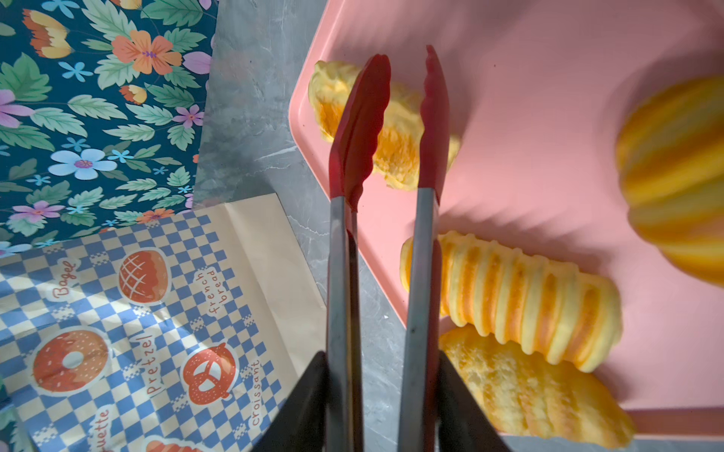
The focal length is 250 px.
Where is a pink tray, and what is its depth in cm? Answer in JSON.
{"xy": [551, 68], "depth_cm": 14.8}
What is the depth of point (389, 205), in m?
0.253
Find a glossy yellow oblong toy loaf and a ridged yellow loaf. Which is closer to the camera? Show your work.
Glossy yellow oblong toy loaf: pixel (546, 306), depth ≈ 14.8 cm
Ridged yellow loaf: pixel (669, 149), depth ≈ 10.1 cm
Comparison: 10.1 < 14.8
Closer: ridged yellow loaf
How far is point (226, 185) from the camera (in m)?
0.515
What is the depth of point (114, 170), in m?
0.542
